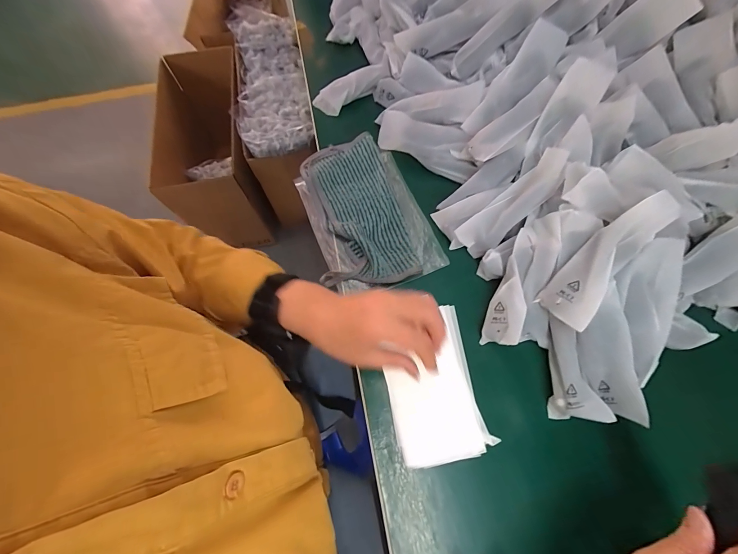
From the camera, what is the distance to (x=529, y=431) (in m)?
0.459

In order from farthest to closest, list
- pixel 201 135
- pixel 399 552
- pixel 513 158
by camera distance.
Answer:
pixel 201 135
pixel 513 158
pixel 399 552

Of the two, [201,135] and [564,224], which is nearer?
[564,224]

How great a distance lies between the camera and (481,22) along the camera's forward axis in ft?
1.424

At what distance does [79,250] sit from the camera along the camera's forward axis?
20.7cm

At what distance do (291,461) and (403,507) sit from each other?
0.170 m

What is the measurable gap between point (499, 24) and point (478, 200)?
0.229m

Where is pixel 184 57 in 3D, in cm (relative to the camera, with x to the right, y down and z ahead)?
(-62.1, -73.8, 107.4)

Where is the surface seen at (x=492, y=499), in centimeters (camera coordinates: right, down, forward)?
(16.5, 29.7, 42.6)

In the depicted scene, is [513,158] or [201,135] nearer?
[513,158]

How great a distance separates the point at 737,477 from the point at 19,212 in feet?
1.650

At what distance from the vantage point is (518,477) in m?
0.434

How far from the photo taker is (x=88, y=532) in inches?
4.98

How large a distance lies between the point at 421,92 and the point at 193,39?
1.178m

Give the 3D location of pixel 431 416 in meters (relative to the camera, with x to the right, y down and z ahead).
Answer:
(0.067, 0.150, 0.344)

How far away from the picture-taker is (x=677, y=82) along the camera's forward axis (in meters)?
0.363

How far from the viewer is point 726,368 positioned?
0.395 metres

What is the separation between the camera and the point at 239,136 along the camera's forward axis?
0.870 meters

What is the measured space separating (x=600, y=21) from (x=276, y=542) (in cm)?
63.9

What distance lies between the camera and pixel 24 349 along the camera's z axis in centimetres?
14.4

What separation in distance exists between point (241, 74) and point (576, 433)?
1.213 meters

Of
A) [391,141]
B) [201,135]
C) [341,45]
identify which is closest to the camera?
[391,141]

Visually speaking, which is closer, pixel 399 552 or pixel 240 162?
pixel 399 552
